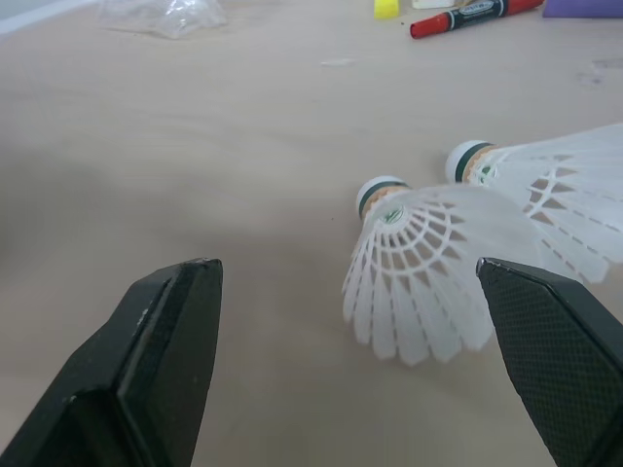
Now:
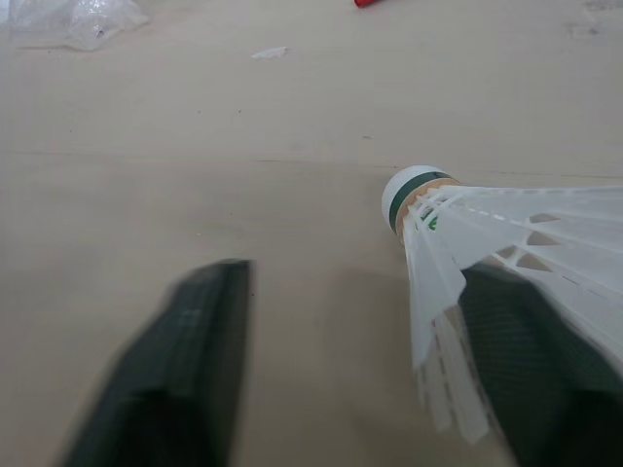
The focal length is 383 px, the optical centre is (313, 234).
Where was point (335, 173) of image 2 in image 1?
[393, 150]
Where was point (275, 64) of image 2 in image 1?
[341, 71]
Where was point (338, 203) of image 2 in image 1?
[396, 168]
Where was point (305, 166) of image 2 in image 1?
[369, 143]
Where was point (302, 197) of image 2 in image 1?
[368, 162]
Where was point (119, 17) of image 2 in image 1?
[202, 16]
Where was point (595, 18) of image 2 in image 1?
[600, 72]
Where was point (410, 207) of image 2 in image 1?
moved
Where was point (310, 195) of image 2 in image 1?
[374, 161]
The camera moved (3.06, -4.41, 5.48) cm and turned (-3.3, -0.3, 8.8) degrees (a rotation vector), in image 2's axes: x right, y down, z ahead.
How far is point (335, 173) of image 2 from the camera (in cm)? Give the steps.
In image 1: (393, 150)
Lens distortion: small
Without the rotation = (393, 150) rotated by (3.3, 0.3, -8.8) degrees = (381, 115)
Shift in y = 115 - 173 = -58 px
Pixels from centre = 115 - 234 = -119 px
Depth = (focal length * move down - pixels from centre * move ahead) / shift = (383 * (-4.41) - (-119) * 5.48) / (-58) = (-1689.03 - (-652.12)) / (-58) = -1036.91 / (-58) = 17.9 cm
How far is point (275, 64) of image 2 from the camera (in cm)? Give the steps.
In image 1: (341, 71)
Lens distortion: small
Without the rotation = (341, 71) rotated by (3.3, 0.3, -8.8) degrees = (316, 42)
Shift in x = 316 - 275 = 41 px
Pixels from centre = 316 - 313 = 3 px
Depth = (focal length * move right - pixels from centre * move ahead) / shift = (383 * 3.06 - 3 * 5.48) / 41 = (1171.98 - 16.44) / 41 = 1155.54 / 41 = 28.2 cm
